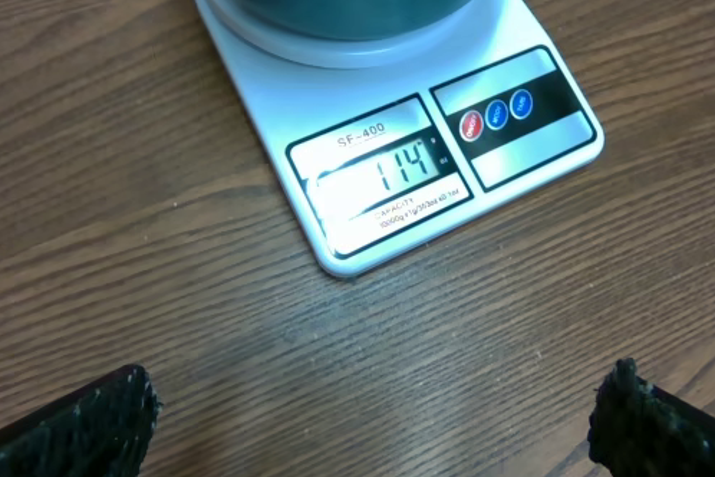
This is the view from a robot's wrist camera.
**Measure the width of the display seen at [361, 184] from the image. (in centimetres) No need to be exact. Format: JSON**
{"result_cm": 2}

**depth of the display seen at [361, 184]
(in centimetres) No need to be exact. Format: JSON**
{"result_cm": 20}

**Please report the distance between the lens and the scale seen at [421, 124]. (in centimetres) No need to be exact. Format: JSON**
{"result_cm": 21}

